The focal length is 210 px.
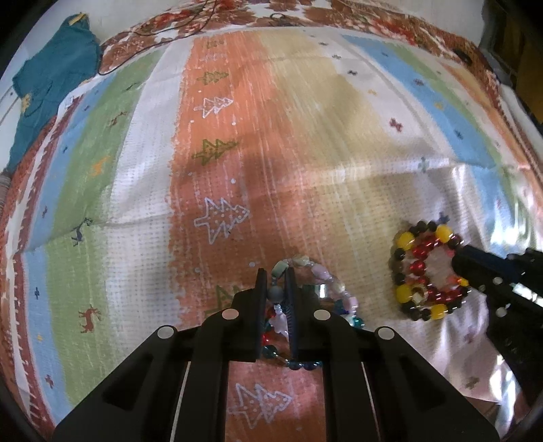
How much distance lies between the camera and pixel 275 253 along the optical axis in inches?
5.61

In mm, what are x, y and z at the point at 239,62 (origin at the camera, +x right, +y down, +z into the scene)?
(-52, -232, 229)

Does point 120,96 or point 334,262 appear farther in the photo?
point 120,96

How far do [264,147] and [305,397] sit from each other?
19.6cm

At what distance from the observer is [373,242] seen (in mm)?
143

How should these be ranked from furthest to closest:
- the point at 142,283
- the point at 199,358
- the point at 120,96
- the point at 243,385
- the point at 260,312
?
the point at 120,96, the point at 142,283, the point at 243,385, the point at 260,312, the point at 199,358

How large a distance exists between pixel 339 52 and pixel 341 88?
142 millimetres

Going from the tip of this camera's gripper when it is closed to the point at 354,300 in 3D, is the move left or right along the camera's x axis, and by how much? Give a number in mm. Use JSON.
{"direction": "right", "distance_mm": 51}

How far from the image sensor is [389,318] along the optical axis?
0.12 m

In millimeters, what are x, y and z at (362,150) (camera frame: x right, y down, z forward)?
(79, -67, 168)

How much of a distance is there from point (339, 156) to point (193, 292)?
15.6cm

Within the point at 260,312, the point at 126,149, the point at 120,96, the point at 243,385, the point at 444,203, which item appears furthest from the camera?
the point at 120,96

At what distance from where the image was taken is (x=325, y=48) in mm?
257

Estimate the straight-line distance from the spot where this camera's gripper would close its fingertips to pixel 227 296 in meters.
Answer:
0.03

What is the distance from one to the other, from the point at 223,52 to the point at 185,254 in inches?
12.48

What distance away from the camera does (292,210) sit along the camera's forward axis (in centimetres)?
15.2

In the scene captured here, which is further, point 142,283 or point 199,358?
point 142,283

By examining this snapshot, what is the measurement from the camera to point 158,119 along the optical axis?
7.34 inches

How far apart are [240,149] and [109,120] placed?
0.716 ft

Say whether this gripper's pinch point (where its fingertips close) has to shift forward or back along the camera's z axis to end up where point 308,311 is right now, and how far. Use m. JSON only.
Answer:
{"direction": "back", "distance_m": 0.049}

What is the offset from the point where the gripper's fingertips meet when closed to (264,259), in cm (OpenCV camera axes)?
(-0.7, -1.1, 1.0)

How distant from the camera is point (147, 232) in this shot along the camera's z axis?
0.14m

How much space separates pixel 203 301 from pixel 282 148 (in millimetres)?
136

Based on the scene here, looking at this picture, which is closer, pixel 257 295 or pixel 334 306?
pixel 257 295

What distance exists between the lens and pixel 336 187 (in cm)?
15.7

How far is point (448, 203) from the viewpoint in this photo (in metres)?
0.15

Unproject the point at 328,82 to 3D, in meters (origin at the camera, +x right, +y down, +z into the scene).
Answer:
(0.066, -0.177, 0.210)
